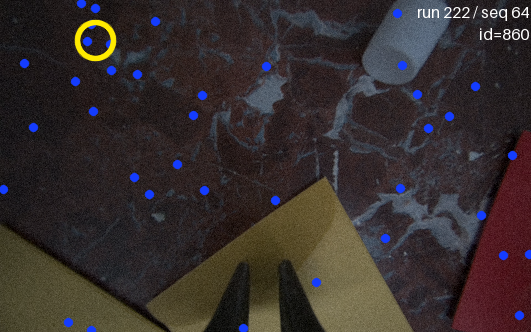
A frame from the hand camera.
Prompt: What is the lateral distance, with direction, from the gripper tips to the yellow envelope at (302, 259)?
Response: 2.0 cm to the right

